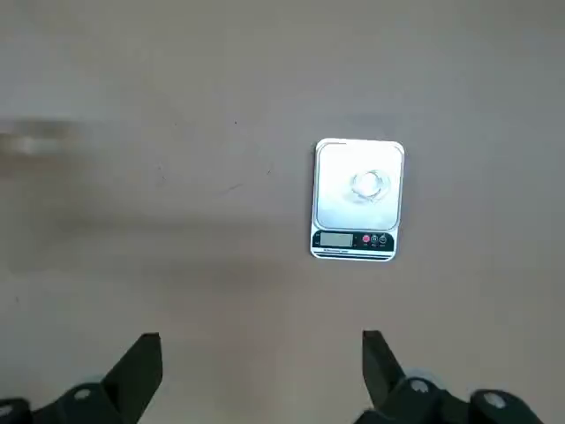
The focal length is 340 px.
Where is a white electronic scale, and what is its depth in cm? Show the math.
Location: (339, 200)
Endpoints: (353, 259), (360, 140)
Apparent span = √((360 - 353)² + (259 - 140)²) = 119 px
Physical span ≈ 20.1 cm
Distance from the camera = focal length · physical span / apparent span = 340 · 20.1 / 119 = 57.4 cm
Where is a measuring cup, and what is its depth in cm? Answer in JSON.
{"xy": [371, 185], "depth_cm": 56.4}
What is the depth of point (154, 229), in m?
0.608
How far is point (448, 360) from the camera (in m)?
0.626
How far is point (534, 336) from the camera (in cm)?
61.8
